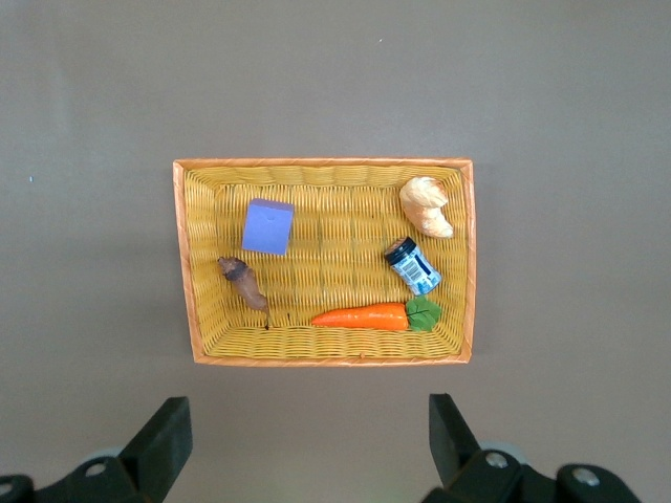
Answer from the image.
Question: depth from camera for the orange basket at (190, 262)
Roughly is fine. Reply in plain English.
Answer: Depth: 54 cm.

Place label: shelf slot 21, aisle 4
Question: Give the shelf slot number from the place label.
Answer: Slot 21

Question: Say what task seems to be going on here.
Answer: Picking or placing items in a basket

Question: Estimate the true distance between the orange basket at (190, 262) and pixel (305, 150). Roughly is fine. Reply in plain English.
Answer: It's about 23 cm.

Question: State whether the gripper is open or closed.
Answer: The gripper is open.

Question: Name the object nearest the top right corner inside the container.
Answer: It is a piece of bread that looks like a croissant.

